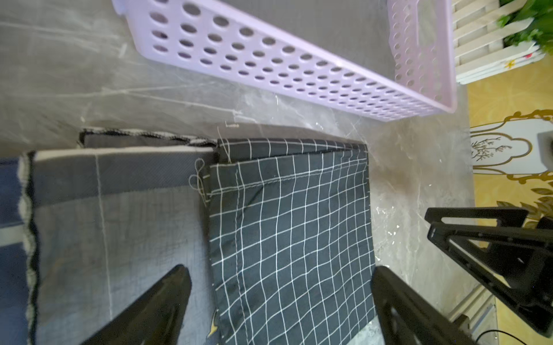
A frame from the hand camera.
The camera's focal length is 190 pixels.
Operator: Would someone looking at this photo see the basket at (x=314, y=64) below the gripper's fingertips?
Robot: no
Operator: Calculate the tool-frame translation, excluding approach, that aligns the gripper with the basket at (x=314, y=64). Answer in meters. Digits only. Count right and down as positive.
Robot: 0.03, -0.09
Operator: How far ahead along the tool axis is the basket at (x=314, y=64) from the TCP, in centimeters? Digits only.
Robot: 10
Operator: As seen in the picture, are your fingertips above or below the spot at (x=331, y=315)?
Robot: above
